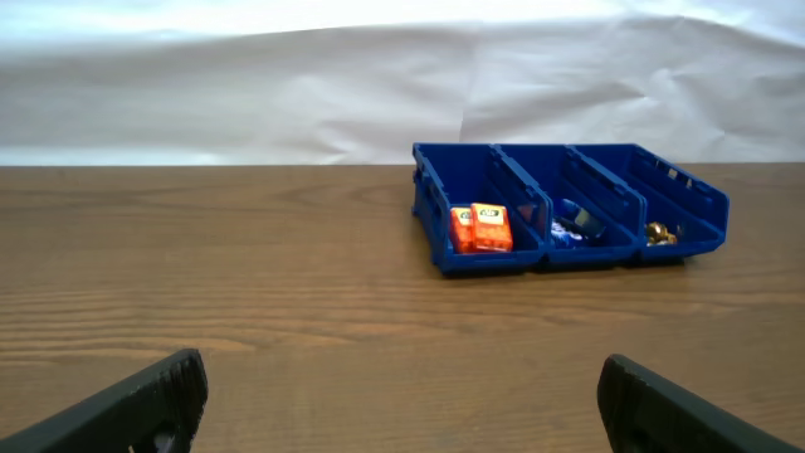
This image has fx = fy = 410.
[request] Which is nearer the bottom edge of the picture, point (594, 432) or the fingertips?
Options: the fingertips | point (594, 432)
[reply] point (594, 432)
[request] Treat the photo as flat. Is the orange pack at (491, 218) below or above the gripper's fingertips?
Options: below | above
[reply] above
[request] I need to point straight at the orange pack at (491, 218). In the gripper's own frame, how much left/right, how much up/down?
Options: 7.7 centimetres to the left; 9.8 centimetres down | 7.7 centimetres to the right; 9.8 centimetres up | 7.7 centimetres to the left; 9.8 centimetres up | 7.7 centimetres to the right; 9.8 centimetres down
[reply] 7.7 centimetres to the right; 9.8 centimetres down
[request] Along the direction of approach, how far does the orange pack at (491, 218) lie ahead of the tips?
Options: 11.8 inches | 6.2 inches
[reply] 11.8 inches
